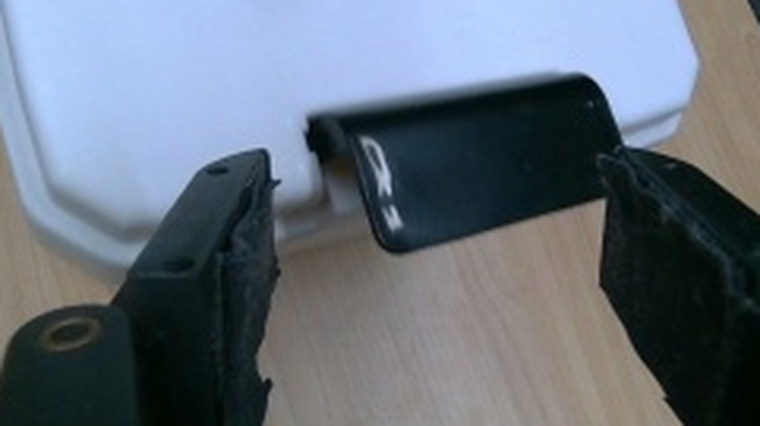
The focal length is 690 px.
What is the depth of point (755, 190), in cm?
38.6
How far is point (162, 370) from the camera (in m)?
0.070
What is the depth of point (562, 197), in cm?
14.6
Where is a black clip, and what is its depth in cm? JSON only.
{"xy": [480, 162], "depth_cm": 14.1}
